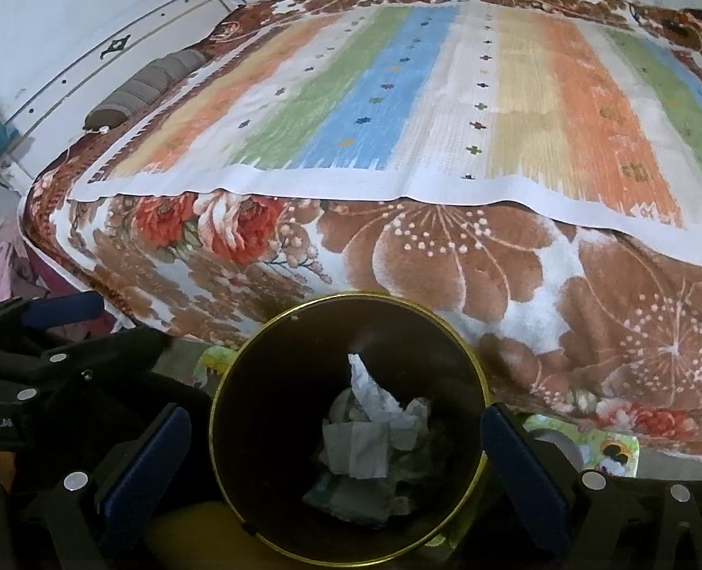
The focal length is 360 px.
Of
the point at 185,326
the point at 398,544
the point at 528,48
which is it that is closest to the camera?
the point at 398,544

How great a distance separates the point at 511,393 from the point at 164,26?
1.56m

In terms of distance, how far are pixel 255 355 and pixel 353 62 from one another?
544 mm

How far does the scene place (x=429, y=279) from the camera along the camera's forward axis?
30.0 centimetres

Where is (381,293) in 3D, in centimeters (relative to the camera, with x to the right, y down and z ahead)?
(2.8, 0.7, 33.2)

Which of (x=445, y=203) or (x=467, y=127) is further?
(x=467, y=127)

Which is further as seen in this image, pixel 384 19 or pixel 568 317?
pixel 384 19

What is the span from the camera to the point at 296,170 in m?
0.38

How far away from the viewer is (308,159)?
39.2 cm

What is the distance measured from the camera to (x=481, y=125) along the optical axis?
37.4cm

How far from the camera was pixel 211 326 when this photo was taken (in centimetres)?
64.5

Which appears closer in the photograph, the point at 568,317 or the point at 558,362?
the point at 568,317

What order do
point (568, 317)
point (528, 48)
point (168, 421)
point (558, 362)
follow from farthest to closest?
point (528, 48), point (558, 362), point (568, 317), point (168, 421)

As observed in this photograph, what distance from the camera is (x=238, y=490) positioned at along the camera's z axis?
27.5 cm

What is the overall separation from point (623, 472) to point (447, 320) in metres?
0.41

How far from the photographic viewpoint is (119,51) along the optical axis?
2.849 ft

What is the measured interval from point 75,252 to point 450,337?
2.351ft

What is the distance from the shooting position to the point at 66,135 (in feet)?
2.57

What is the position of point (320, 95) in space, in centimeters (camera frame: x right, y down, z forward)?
(-4.4, -29.7, 50.6)

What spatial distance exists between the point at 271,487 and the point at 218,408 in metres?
0.11

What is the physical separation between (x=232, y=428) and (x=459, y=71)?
57.2 cm

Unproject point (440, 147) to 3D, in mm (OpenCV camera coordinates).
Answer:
(96, -146, 355)

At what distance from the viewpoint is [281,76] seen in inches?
24.01
